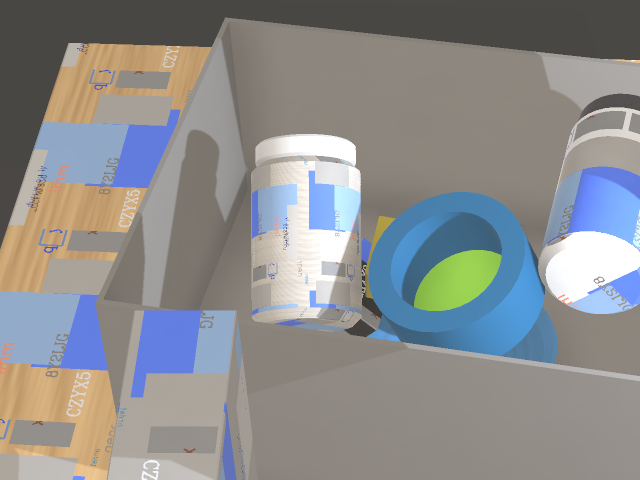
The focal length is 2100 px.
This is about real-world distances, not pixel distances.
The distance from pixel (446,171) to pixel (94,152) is 0.30 metres.
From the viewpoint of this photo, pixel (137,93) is 1.76 metres away.
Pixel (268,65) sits 1.56 metres from the camera.
